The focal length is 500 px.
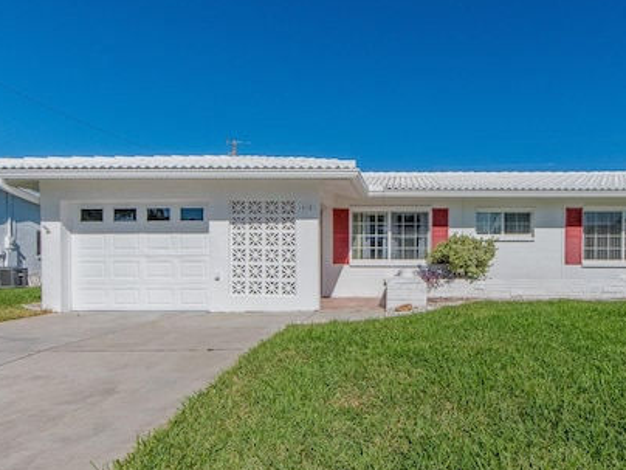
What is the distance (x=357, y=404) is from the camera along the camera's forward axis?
175 inches

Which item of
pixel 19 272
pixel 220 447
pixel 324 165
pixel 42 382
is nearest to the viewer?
pixel 220 447

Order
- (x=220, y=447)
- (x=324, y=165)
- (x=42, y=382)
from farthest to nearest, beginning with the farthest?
(x=324, y=165)
(x=42, y=382)
(x=220, y=447)

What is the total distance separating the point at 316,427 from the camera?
3949mm

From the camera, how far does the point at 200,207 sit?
11015 mm

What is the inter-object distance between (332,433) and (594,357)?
3.36 m

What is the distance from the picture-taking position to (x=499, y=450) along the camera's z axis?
3341 millimetres

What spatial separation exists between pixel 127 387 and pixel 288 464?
2.87 m

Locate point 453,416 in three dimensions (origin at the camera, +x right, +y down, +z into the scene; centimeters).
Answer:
(113, 144, 399)

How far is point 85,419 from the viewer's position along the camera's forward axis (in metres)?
4.68

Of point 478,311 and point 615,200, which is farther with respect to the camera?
point 615,200

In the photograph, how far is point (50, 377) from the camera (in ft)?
20.0

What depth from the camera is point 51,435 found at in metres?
4.35

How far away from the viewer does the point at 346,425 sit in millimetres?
3947

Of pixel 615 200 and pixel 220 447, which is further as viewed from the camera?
pixel 615 200

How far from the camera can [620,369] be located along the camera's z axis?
191 inches

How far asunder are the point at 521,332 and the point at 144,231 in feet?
26.3

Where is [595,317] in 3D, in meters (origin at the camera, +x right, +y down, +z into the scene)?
(4.64, 1.35, 7.85)

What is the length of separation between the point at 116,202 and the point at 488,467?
9878mm

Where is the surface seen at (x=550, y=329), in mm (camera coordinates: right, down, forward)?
(3441, 1364, 6990)

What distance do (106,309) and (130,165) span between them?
321 cm

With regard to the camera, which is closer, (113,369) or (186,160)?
(113,369)

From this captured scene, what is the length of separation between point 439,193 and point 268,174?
4.75 meters
